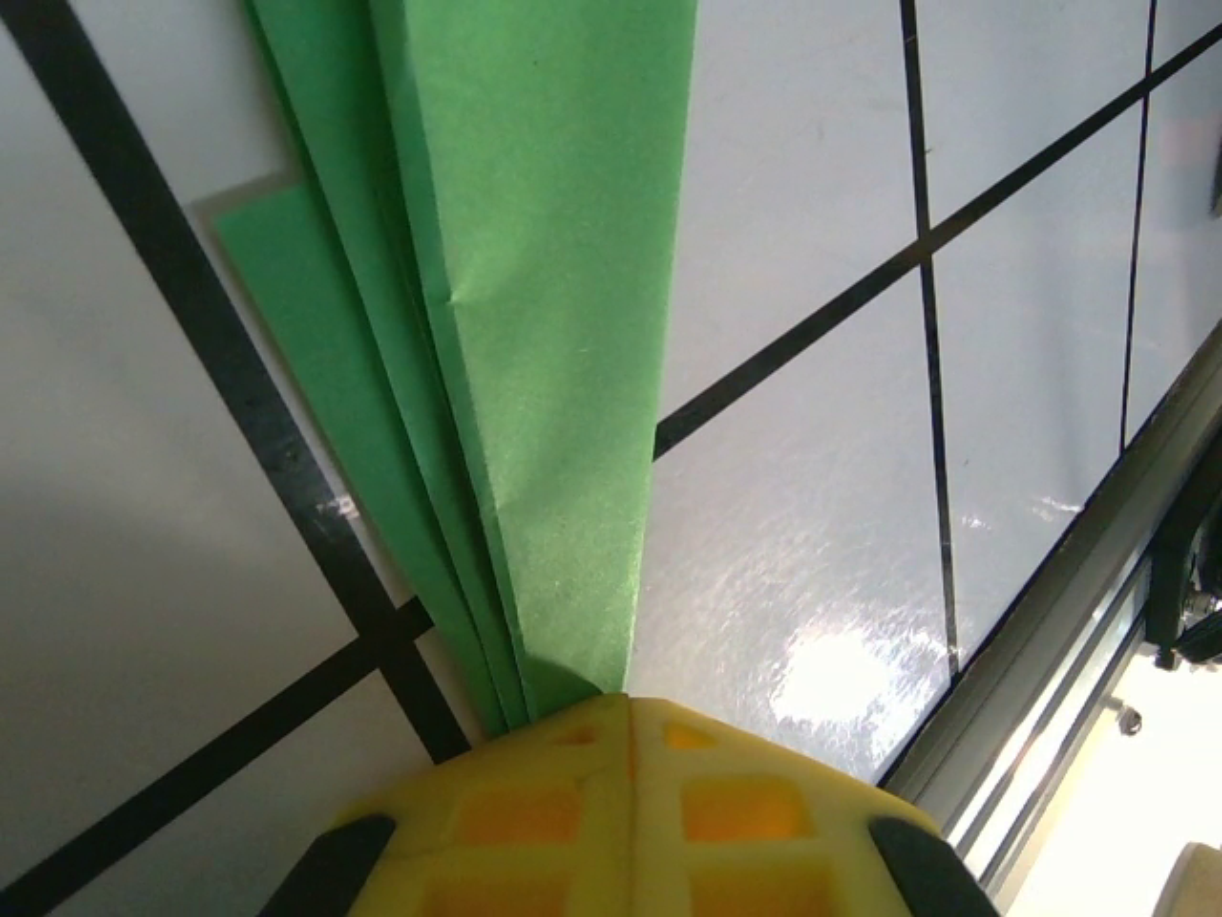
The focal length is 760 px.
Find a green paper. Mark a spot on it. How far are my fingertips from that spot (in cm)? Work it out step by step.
Where the fingertips would meet: pixel (619, 738), depth ≈ 9.4 cm
Green paper: pixel (277, 239), depth ≈ 5.7 cm
Ahead = object depth - fingertip depth = 5.7 - 9.4 = -3.7 cm
Right of the fingertips ≈ -2.7 cm
Down from the fingertips ≈ -5.1 cm
Total distance = sqrt(ahead^2 + right^2 + down^2) = sqrt((-3.7)^2 + (-2.7)^2 + (-5.1)^2) = 6.9 cm
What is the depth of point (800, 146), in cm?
9.5
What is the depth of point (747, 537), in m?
0.105
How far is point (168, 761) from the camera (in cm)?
6.0
